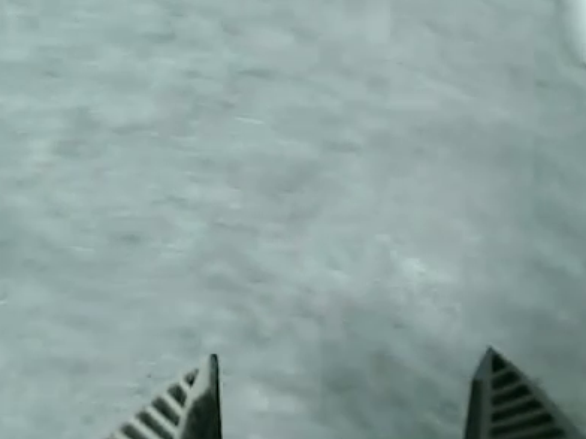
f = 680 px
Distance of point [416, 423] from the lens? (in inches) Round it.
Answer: 6 in
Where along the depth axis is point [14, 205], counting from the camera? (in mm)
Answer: 176 mm
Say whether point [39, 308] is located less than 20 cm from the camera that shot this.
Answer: yes
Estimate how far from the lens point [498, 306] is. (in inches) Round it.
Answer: 7 in
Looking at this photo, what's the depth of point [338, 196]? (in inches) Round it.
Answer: 7 in
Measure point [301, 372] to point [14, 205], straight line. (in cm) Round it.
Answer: 9 cm
